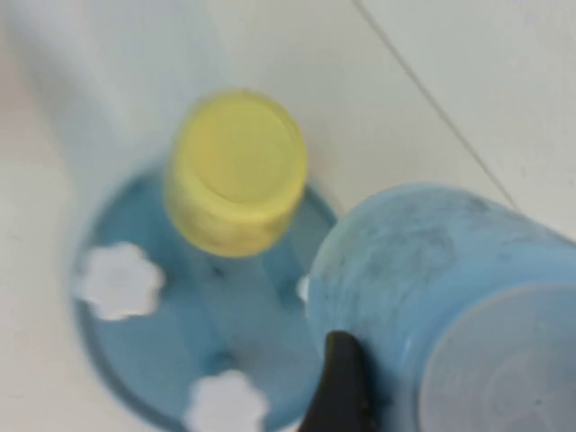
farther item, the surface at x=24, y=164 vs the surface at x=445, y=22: The surface at x=445, y=22.
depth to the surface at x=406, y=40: 41 cm.
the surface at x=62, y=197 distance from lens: 36 cm.
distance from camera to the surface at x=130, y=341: 36 cm.
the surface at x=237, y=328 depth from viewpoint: 37 cm.
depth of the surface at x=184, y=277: 37 cm.
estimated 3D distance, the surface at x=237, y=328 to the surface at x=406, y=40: 25 cm.
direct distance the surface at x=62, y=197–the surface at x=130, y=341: 11 cm.
